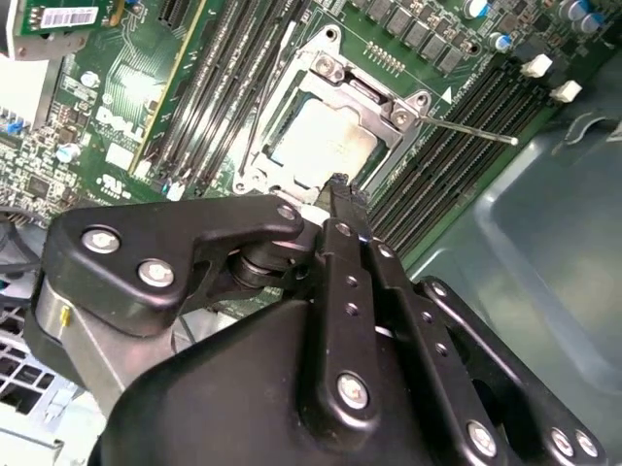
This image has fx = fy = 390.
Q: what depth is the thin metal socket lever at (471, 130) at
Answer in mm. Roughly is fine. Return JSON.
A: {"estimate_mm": 153}
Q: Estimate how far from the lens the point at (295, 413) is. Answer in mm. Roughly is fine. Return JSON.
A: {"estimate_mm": 63}
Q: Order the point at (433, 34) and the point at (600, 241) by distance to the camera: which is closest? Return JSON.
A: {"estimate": "point at (600, 241)"}
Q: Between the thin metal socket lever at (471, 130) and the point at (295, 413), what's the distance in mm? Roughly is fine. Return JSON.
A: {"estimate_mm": 133}
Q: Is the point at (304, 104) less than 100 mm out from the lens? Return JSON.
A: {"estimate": false}
